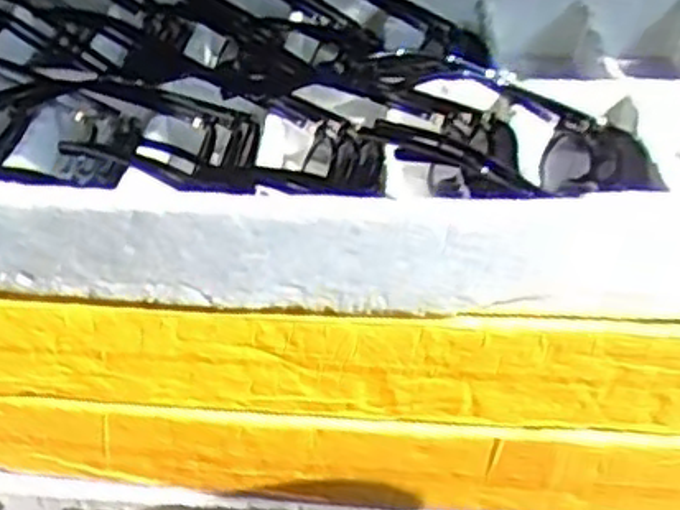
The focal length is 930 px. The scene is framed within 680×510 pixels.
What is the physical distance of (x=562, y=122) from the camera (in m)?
0.631

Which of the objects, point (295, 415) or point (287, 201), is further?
point (295, 415)

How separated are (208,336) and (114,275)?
66 mm

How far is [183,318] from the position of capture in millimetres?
524

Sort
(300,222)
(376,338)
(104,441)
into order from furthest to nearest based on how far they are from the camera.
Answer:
1. (104,441)
2. (376,338)
3. (300,222)

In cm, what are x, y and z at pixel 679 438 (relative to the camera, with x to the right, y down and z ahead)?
(18.9, 10.4, 55.2)

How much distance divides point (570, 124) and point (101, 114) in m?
0.316

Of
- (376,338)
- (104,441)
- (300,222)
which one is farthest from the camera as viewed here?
(104,441)

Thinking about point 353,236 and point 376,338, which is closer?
point 353,236

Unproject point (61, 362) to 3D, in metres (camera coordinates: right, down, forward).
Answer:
(-0.169, 0.065, 0.550)

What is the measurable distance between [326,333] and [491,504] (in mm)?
166

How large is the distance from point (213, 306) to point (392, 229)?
113 mm

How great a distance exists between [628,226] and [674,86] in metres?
0.206

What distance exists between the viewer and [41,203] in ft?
1.562

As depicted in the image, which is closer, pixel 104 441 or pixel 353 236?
pixel 353 236

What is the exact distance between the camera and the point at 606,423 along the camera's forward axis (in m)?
0.551

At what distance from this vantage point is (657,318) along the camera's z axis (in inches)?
20.36

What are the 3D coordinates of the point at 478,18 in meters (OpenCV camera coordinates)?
(0.116, -0.203, 0.814)

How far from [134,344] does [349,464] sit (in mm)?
155

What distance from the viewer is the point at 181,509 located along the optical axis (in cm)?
62.2

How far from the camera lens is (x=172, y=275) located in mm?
502

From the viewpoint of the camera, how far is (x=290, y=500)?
1.996 ft

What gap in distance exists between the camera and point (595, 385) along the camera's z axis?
53.9cm
